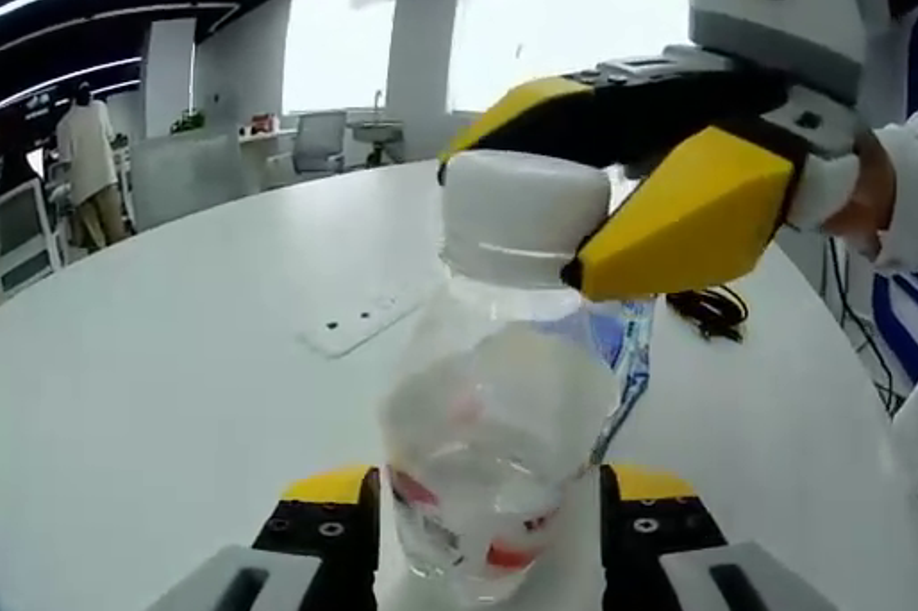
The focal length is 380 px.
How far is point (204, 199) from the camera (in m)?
1.009
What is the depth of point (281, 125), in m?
3.458
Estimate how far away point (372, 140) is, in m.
2.648
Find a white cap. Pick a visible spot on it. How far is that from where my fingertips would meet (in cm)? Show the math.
Where the fingertips would meet: pixel (483, 448), depth ≈ 12.4 cm
White cap: pixel (520, 209), depth ≈ 5.9 cm
Ahead = object depth - fingertip depth = 5.9 - 12.4 = -6.5 cm
Right of the fingertips ≈ 0.7 cm
Down from the fingertips ≈ -6.5 cm
Total distance = √(ahead² + right² + down²) = √((-6.5)² + 0.7² + (-6.5)²) = 9.2 cm
